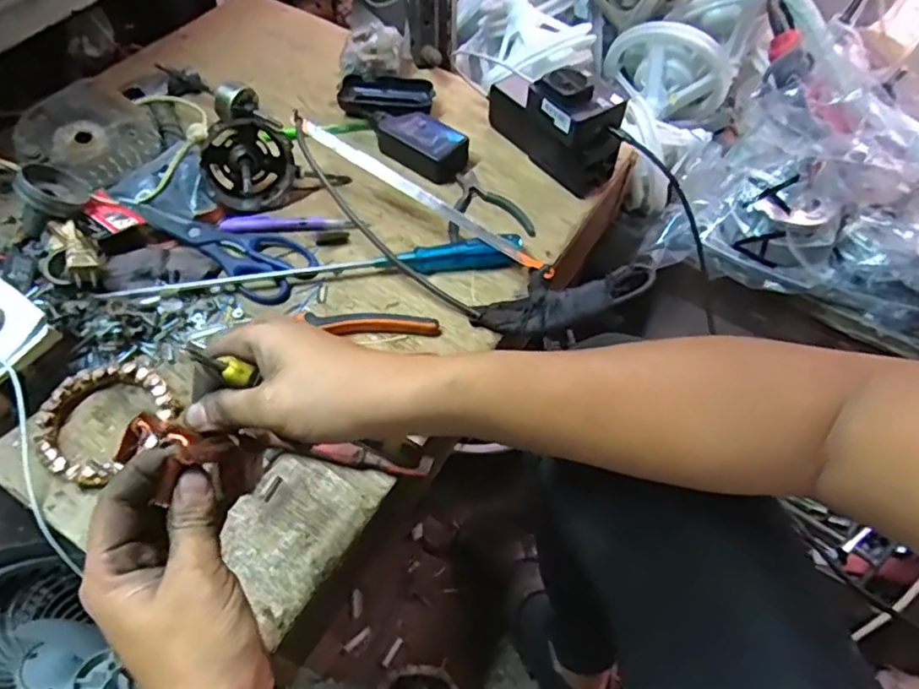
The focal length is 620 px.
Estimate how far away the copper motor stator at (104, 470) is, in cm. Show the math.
Edge pixels: (47, 470), (154, 369)
Real size across the view ≈ 11.8 cm
Size in the image = √((154 − 47)² + (470 − 369)²) = 147 px
Distance from the camera = focal length × real size / size in the image = 620 × 11.8 / 147 = 49.8 cm
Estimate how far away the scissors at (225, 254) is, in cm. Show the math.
Edge pixels: (145, 204), (279, 304)
Real size across the view ≈ 16.4 cm
Size in the image = √((279 − 145)² + (304 − 204)²) = 167 px
Distance from the camera = focal length × real size / size in the image = 620 × 16.4 / 167 = 60.9 cm
